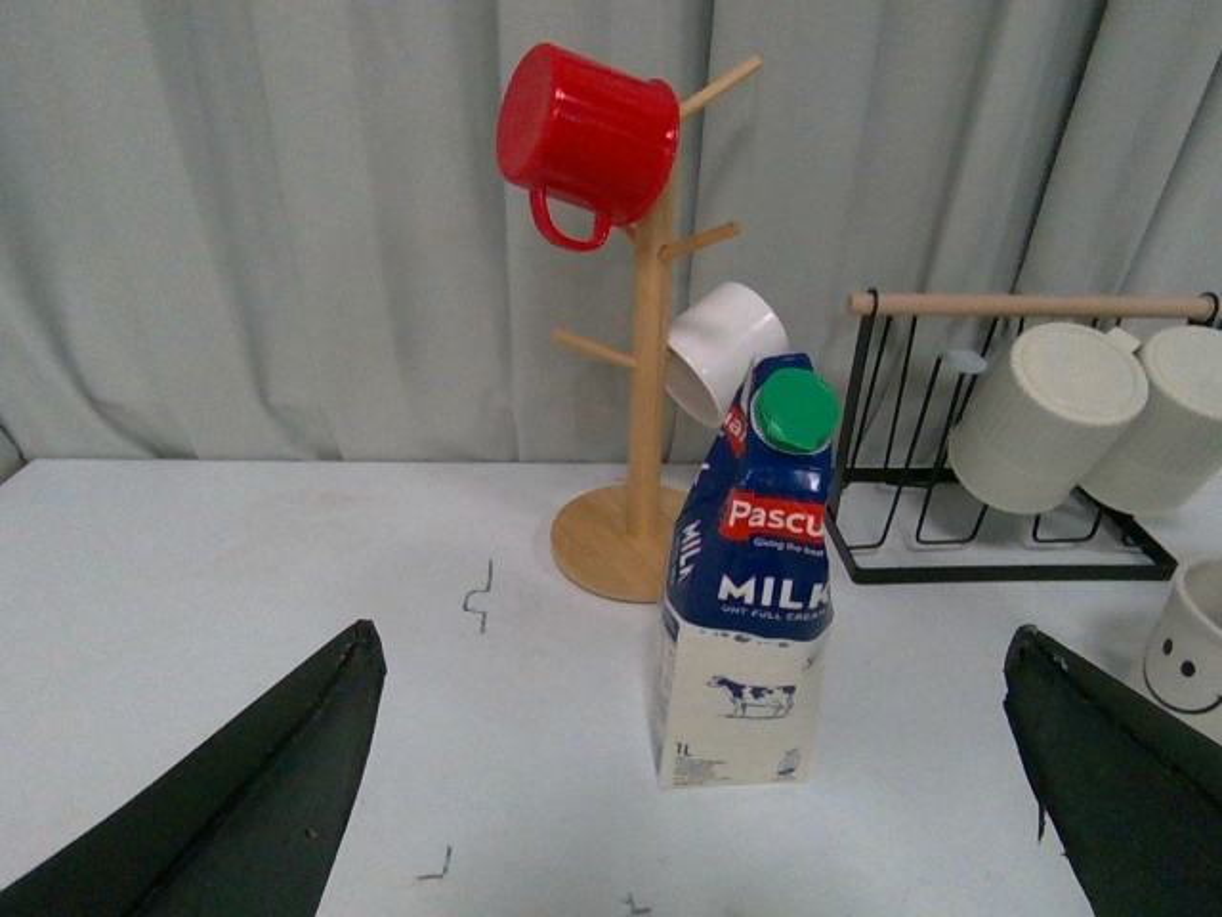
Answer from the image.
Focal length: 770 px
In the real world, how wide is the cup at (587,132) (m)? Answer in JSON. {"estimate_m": 0.089}
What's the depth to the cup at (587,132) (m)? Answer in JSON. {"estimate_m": 0.352}
